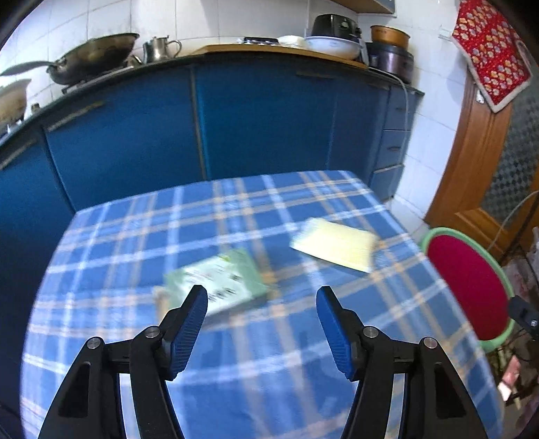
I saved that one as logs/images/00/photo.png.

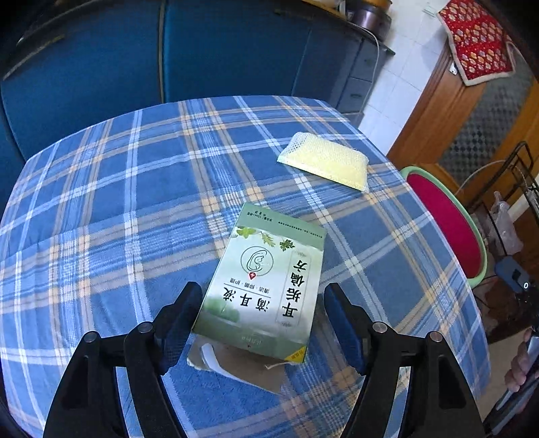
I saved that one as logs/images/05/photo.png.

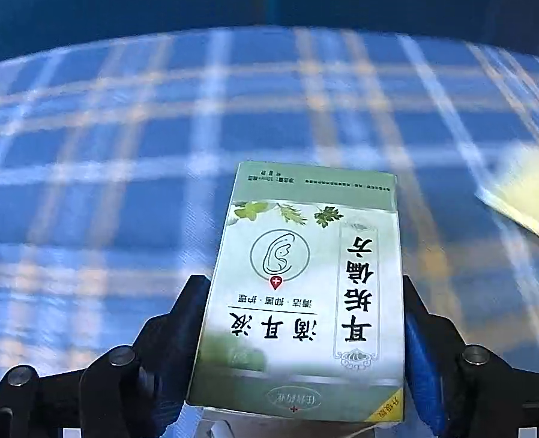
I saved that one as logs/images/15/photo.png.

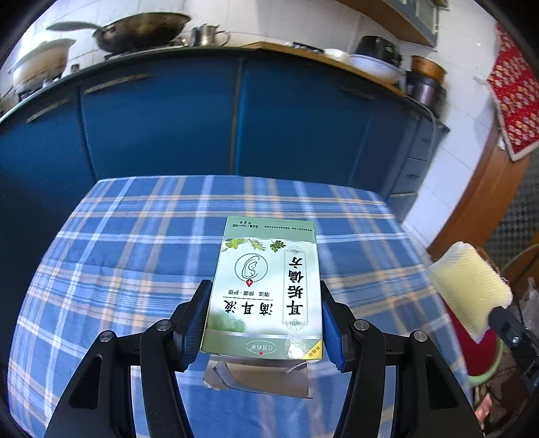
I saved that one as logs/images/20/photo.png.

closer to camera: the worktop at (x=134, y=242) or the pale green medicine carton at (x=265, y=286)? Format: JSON {"estimate": "pale green medicine carton"}
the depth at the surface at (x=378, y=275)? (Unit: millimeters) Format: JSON {"estimate_mm": 225}
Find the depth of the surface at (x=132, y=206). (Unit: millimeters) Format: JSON {"estimate_mm": 268}
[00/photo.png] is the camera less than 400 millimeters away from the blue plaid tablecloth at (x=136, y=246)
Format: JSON {"estimate": true}
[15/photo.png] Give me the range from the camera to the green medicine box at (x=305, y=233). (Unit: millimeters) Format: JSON {"estimate_mm": 113}
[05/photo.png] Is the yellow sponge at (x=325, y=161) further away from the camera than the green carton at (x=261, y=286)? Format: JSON {"estimate": true}
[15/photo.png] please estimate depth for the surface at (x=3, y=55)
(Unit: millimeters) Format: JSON {"estimate_mm": 356}
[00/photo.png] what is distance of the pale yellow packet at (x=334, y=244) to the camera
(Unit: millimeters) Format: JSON {"estimate_mm": 221}
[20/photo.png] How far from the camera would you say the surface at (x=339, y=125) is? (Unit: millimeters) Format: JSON {"estimate_mm": 571}
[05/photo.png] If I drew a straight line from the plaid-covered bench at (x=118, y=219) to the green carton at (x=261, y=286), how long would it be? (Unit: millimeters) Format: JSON {"estimate_mm": 127}
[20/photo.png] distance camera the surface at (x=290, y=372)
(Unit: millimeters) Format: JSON {"estimate_mm": 86}
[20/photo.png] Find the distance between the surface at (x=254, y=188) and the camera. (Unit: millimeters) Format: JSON {"estimate_mm": 330}
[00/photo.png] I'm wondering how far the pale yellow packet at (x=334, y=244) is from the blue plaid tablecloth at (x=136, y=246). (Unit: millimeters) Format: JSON {"estimate_mm": 249}
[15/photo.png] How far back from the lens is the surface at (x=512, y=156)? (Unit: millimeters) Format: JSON {"estimate_mm": 188}
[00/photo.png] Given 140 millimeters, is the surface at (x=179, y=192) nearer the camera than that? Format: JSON {"estimate": false}
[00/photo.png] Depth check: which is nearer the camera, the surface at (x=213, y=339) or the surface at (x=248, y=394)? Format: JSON {"estimate": "surface at (x=248, y=394)"}
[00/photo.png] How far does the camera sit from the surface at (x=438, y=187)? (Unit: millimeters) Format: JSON {"estimate_mm": 1006}
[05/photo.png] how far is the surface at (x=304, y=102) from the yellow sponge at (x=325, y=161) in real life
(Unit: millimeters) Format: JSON {"estimate_mm": 201}
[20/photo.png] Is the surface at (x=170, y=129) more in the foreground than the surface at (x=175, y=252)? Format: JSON {"estimate": false}
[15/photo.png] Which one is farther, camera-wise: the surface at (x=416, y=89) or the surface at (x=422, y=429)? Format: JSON {"estimate": "surface at (x=416, y=89)"}
